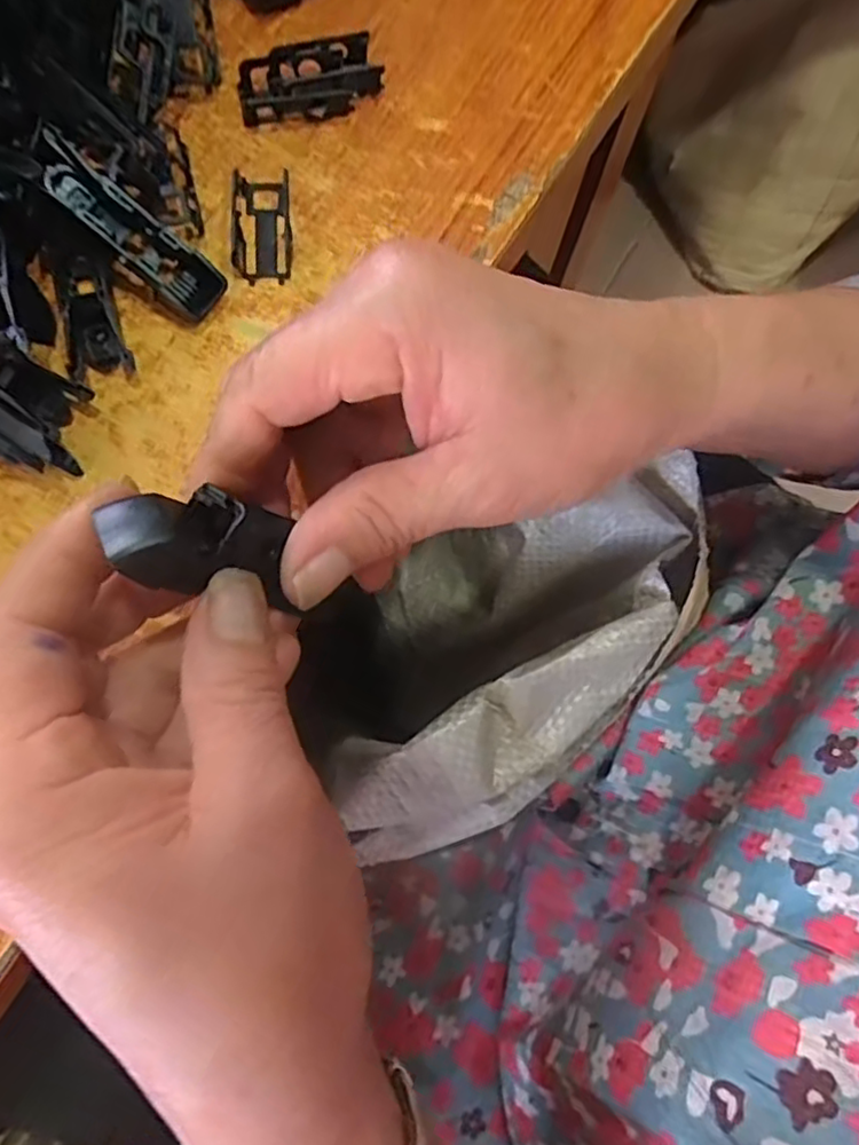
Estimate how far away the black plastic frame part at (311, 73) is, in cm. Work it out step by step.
Edge pixels: (238, 95), (384, 69)
Physical size ≈ 5.5 cm
Apparent size = √((384 - 238)² + (95 - 69)²) = 148 px
Focal length ≈ 720 px
Distance = focal length × physical size / apparent size = 720 × 5.5 / 148 = 26.8 cm
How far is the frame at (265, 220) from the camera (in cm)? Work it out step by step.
Edge pixels: (246, 177), (249, 284)
Physical size ≈ 3.8 cm
Apparent size = √((249 - 246)² + (284 - 177)²) = 107 px
Distance = focal length × physical size / apparent size = 720 × 3.8 / 107 = 25.6 cm
